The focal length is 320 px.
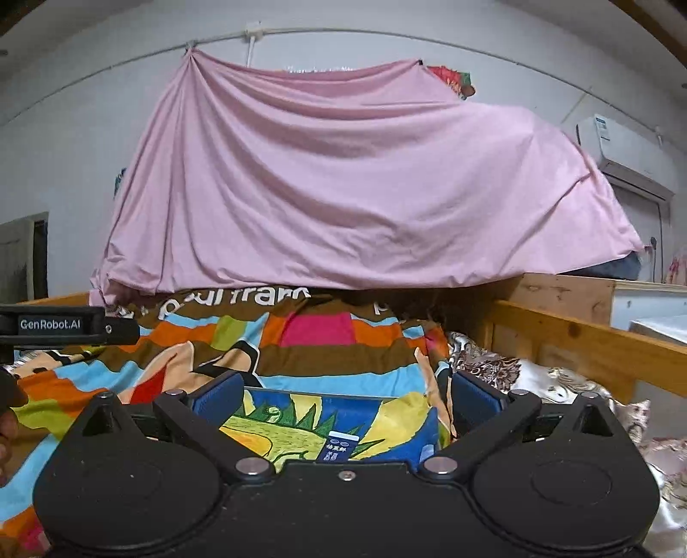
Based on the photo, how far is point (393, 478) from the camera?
0.053 m

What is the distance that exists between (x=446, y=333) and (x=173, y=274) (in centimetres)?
77.3

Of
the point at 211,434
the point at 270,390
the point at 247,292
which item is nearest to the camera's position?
the point at 211,434

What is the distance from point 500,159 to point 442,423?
23.80 inches

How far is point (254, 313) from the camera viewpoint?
673 millimetres

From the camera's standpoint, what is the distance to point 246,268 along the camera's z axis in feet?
2.529

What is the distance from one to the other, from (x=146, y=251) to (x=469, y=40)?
5.134 feet

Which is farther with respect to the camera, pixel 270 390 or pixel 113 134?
pixel 113 134

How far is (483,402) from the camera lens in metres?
0.095

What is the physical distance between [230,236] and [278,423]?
54.9 centimetres

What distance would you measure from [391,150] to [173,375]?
698 mm

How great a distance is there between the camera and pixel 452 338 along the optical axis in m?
0.732

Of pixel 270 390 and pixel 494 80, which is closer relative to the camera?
pixel 270 390

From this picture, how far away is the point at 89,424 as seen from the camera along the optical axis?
61 mm

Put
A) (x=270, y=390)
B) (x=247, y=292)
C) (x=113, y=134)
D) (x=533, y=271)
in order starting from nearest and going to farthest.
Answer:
(x=270, y=390), (x=533, y=271), (x=247, y=292), (x=113, y=134)

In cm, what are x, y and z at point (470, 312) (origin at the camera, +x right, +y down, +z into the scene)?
(33.5, 4.6, 83.6)

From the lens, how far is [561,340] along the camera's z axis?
0.460 m

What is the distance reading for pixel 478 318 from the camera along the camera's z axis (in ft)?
2.608

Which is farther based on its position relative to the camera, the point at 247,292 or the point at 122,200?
the point at 122,200

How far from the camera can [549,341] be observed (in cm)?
49.9

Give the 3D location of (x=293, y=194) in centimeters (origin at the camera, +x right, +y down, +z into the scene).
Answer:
(-14.0, -25.9, 78.8)

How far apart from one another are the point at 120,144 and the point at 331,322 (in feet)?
3.974

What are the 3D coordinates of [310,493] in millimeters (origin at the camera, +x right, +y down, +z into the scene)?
(-7, 35, 49)
